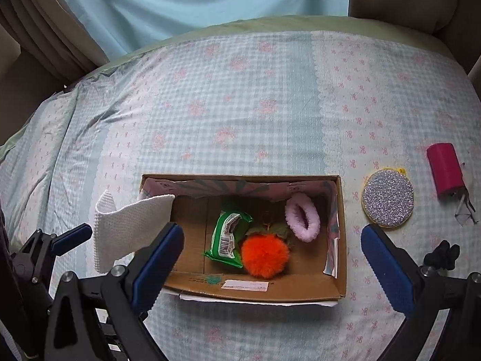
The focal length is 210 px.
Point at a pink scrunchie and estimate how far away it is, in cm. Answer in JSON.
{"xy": [302, 217], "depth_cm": 32.4}
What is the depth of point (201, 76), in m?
0.51
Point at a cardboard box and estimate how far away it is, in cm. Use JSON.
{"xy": [341, 240], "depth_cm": 25.0}
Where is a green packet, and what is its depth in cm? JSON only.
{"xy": [229, 236], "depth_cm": 31.8}
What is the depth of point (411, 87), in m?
0.41
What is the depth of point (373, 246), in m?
0.09
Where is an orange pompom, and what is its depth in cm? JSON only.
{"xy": [265, 255], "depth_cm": 28.8}
